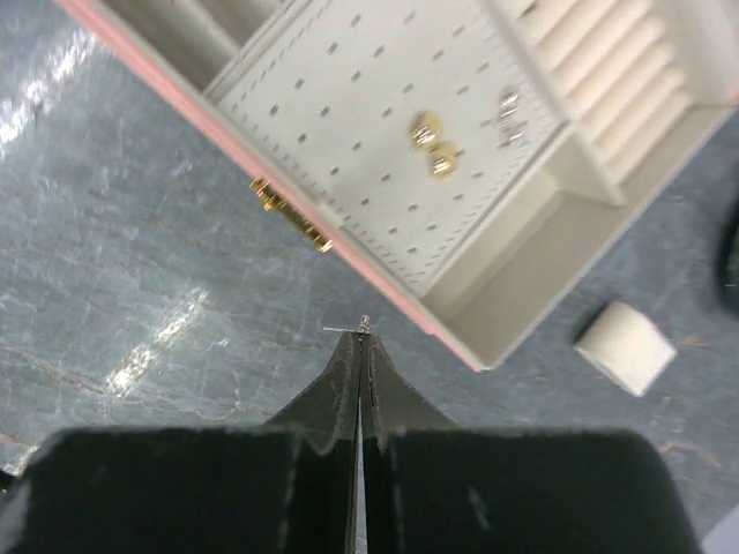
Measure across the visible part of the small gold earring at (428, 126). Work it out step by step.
Physical size ≈ 1.3 cm
Endpoints: (419, 147), (434, 114)
Size in pixels = √((434 − 419)² + (147 − 114)²) = 36 px
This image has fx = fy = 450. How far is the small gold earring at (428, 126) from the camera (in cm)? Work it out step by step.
Depth = focal length × physical size / size in pixels = 450 × 1.3 / 36 = 16.2 cm
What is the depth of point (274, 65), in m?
0.14
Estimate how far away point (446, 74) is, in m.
0.17
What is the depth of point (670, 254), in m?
0.34
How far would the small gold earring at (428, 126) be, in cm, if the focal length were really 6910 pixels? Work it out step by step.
Depth = focal length × physical size / size in pixels = 6910 × 1.3 / 36 = 249.5 cm
